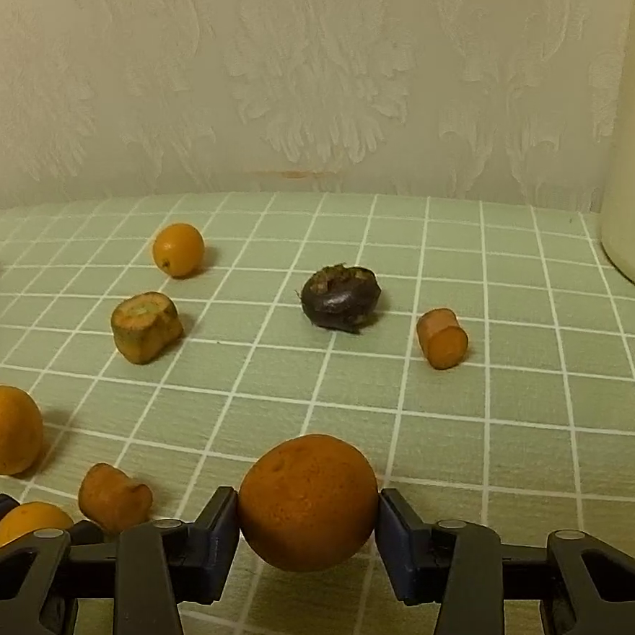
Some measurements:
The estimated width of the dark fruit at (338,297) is 4 cm.
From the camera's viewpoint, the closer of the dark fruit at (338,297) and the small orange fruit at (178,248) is the dark fruit.
